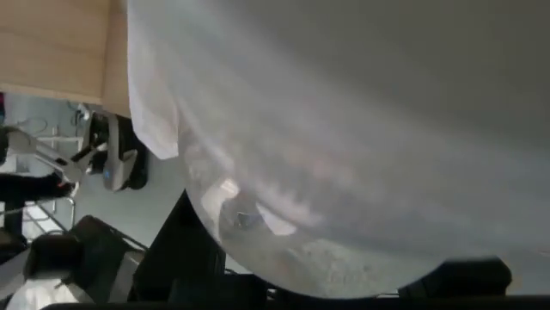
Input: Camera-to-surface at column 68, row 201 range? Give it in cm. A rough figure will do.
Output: Around 252 cm.
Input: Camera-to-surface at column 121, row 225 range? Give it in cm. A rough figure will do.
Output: Around 199 cm.
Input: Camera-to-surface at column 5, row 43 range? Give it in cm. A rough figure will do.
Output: Around 64 cm.
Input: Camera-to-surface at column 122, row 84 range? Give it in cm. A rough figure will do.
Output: Around 75 cm.
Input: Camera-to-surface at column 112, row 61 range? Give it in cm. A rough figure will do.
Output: Around 81 cm.
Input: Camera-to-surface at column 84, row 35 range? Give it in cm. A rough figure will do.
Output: Around 74 cm.
